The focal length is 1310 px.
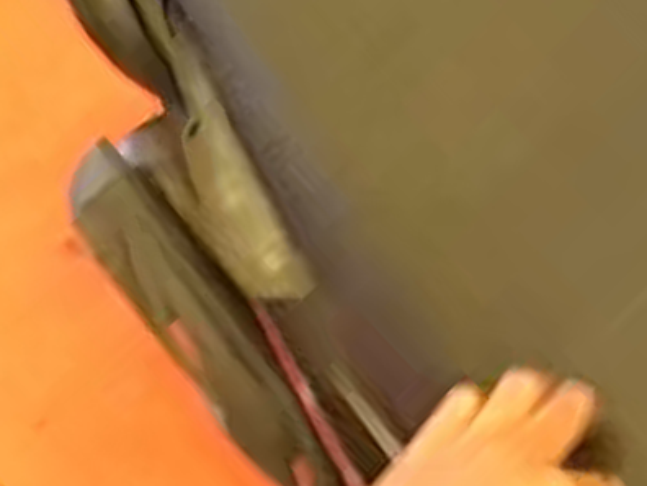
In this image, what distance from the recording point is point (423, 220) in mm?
1079

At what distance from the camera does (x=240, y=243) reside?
2.188 ft

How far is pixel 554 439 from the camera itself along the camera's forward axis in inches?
20.65

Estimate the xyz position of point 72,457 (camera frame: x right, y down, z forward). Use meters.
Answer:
(-0.268, 0.231, 1.446)

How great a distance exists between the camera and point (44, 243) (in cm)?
151.3

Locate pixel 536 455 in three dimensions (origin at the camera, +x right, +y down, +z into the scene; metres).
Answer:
(0.085, 0.085, 0.517)

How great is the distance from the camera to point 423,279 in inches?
44.20

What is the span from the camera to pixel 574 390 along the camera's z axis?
544mm

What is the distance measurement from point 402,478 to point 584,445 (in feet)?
0.255

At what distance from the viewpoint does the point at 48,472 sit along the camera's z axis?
1.451 m

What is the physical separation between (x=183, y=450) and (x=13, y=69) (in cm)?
49.4

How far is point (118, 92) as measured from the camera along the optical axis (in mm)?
1530

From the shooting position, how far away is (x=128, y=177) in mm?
1076

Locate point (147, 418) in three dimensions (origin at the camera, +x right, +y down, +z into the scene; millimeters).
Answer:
(-186, 188, 1432)

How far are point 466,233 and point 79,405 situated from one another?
0.559 m

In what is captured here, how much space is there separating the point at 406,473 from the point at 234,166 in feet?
0.669
